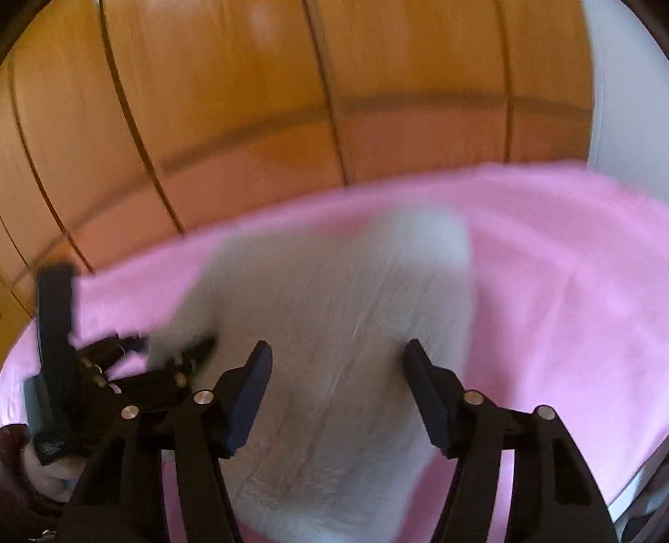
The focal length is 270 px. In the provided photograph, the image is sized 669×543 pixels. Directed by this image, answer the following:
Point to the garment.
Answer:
[336,337]

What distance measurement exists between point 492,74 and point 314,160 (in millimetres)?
410

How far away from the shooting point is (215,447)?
0.062m

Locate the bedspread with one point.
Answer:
[575, 315]

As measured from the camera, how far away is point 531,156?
1.553ft

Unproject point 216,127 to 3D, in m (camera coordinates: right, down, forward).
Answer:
(-0.219, -0.269, 0.418)

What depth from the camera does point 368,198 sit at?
42.7 cm

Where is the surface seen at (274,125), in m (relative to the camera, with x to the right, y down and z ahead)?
(-0.109, -0.266, 0.433)

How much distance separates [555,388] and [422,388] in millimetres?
123

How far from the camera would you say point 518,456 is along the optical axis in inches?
2.29

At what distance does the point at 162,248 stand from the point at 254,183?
9.02 inches

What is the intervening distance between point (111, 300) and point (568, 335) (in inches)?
24.62

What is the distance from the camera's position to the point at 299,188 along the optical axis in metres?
0.519

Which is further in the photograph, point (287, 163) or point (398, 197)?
point (287, 163)

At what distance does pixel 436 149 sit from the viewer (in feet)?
1.570

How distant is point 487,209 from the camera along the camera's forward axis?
333mm

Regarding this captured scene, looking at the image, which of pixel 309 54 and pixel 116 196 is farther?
pixel 116 196

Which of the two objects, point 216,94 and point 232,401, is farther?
point 216,94

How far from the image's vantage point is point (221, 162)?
465 mm
